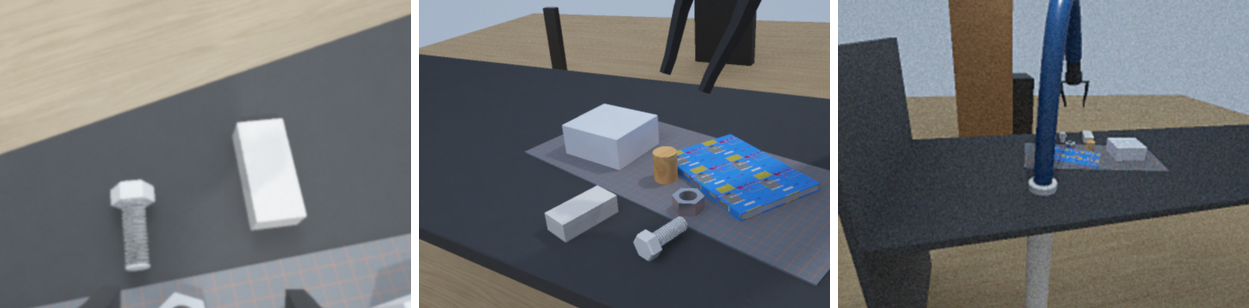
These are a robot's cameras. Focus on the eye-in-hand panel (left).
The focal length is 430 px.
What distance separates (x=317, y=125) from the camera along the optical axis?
42.2 cm

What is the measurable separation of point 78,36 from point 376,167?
1149 millimetres

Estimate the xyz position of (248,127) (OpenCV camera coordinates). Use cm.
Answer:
(3.8, -2.3, 38.2)

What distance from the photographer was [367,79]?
450mm

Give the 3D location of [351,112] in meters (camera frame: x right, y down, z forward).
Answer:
(0.144, -0.041, 0.432)

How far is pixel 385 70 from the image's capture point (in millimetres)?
457

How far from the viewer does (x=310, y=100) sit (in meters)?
0.433

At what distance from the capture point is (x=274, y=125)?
38.5 centimetres

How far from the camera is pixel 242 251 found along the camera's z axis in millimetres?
365

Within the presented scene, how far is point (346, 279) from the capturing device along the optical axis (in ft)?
1.182

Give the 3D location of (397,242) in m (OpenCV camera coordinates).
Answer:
(0.168, 0.077, 0.378)

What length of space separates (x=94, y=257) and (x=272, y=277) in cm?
14.8

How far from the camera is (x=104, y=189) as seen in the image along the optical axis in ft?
1.231

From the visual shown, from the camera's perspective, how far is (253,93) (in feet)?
1.412
